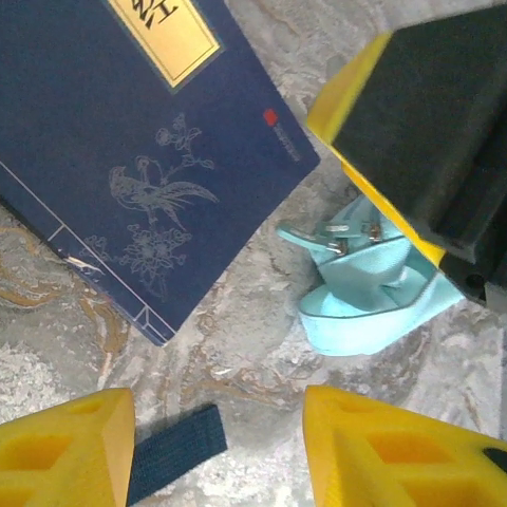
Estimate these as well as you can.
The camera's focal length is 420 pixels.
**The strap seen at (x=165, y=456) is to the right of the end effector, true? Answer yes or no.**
No

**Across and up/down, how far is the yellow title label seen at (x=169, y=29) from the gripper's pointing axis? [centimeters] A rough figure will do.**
Left 2 centimeters and up 8 centimeters

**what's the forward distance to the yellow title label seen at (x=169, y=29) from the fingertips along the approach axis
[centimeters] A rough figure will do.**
13 centimeters

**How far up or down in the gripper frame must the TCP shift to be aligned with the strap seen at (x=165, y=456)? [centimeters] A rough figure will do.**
Down 10 centimeters

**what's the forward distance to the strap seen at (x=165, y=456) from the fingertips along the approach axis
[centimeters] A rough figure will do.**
7 centimeters

